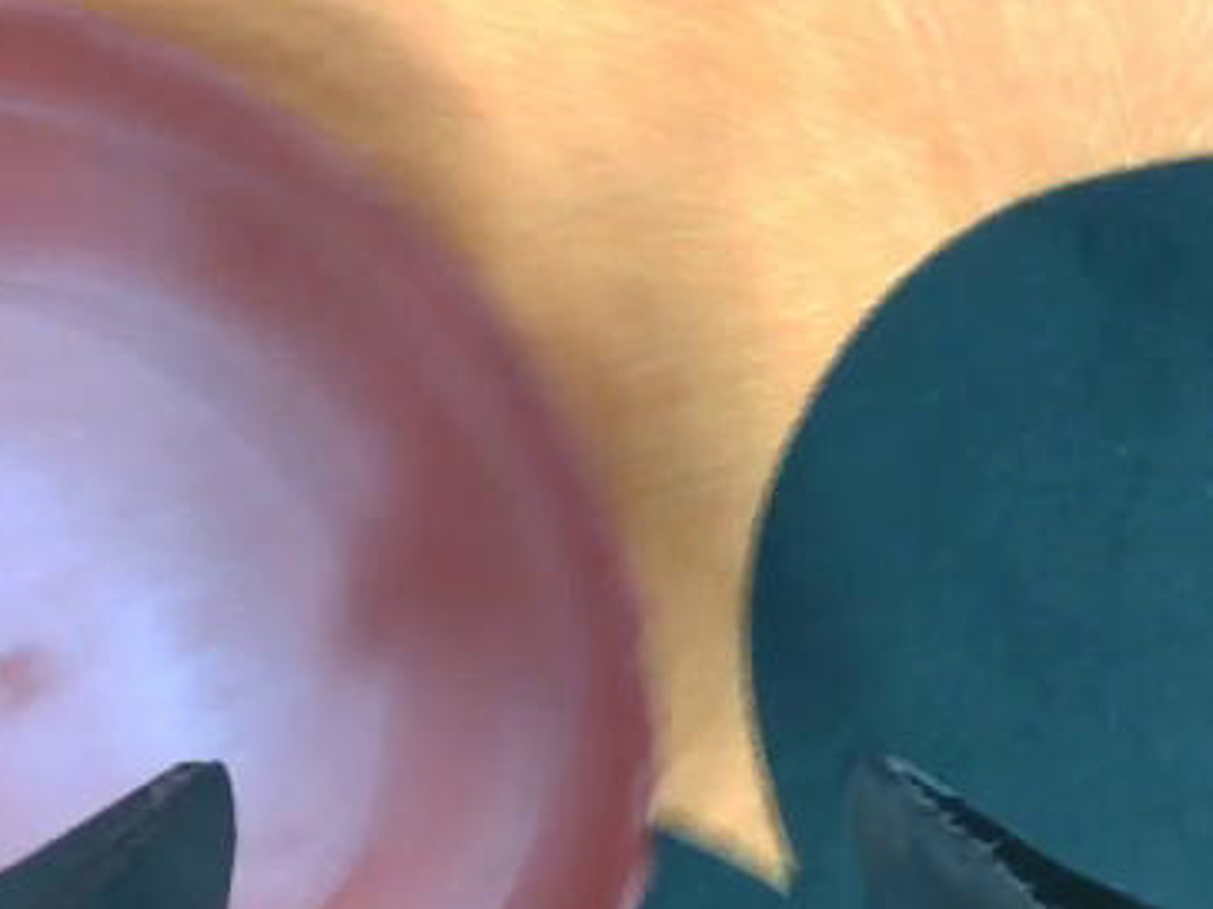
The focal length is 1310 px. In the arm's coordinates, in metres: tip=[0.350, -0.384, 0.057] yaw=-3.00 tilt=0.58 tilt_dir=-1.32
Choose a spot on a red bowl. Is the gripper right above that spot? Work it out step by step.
Red bowl: at (15, 629)
Where the gripper would land: (556, 700)
Error right in the picture ≈ -0.078 m
Error up in the picture ≈ 0.008 m
Picture right, in the arm's axes = (cos(yaw), sin(yaw)) = (cos(-3.00), sin(-3.00)) = (-0.990, -0.141)
Picture up, in the arm's axes = (-sin(yaw), cos(yaw)) = (0.141, -0.990)
Move = error right * picture right + error up * picture up = -0.078 * (-0.990, -0.141) + 0.008 * (0.141, -0.990) = (0.078, 0.003) m
New position = tip + move = (0.350, -0.384) + (0.078, 0.003) = (0.428, -0.381) m
Distance to move = sqrt(0.078^2 + 0.003^2) = 0.078 m
Lined up (within 0.02 m)? 0.078 >= 0.02, so no
